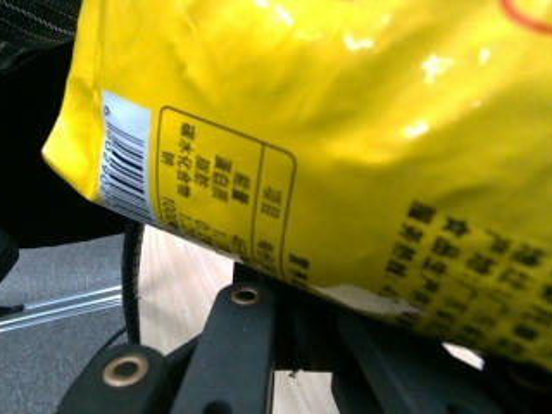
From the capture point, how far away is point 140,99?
0.063 meters

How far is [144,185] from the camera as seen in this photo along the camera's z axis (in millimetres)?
70

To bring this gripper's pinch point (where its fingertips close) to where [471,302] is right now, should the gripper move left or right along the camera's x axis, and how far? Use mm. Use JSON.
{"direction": "right", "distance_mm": 27}

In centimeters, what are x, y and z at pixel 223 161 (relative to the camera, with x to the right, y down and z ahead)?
(-0.9, -0.8, 6.1)

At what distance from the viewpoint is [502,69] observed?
4.6 cm

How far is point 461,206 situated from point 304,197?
0.069 feet

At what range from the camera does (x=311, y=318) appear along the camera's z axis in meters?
0.081

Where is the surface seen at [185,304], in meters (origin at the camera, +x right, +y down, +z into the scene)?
(-0.063, 0.067, 0.255)

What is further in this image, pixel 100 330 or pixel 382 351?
pixel 100 330

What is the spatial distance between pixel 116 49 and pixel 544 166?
0.214 feet

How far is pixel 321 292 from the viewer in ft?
0.224

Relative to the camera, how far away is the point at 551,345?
5.3 cm

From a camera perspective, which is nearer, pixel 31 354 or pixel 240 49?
pixel 240 49

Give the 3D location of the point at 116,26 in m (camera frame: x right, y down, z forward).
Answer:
(-0.027, -0.031, 0.062)

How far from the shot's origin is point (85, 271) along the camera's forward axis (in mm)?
1209

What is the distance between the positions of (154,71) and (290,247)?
0.037 meters

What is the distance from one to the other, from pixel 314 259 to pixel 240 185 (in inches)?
0.69

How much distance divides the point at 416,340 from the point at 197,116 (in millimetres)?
52

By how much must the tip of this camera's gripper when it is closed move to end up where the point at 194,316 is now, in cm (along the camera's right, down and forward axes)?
(-5.6, 6.6, 13.4)

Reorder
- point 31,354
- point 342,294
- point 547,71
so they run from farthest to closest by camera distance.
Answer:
1. point 31,354
2. point 342,294
3. point 547,71

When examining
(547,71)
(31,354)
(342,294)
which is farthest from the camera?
(31,354)

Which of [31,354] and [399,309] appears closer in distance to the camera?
[399,309]

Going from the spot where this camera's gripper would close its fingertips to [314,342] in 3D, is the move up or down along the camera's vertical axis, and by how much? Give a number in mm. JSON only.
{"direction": "down", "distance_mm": 22}

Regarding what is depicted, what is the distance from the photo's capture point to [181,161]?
0.065 m

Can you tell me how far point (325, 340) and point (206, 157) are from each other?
47mm

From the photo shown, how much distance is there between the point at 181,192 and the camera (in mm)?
68

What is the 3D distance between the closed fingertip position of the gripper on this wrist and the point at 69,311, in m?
1.175
